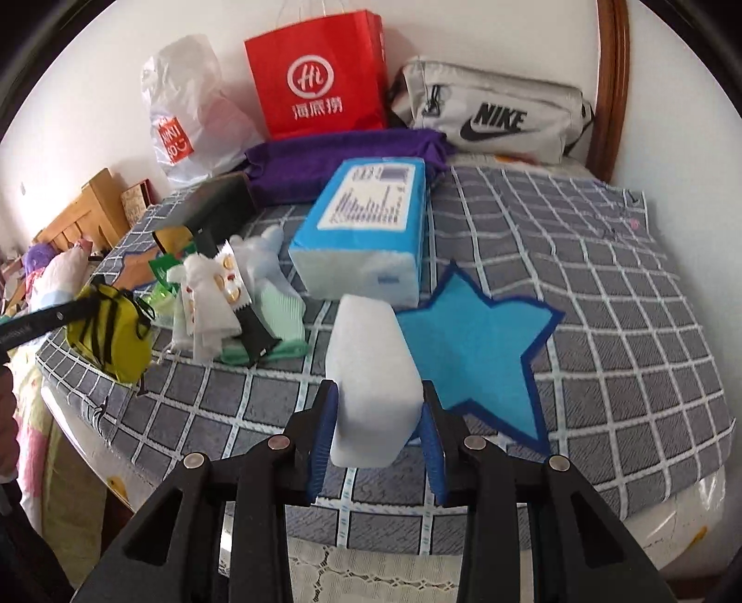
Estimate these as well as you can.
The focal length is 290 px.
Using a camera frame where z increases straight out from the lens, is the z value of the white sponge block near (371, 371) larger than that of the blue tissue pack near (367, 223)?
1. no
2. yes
1
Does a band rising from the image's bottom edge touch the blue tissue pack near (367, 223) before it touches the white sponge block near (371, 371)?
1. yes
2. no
2
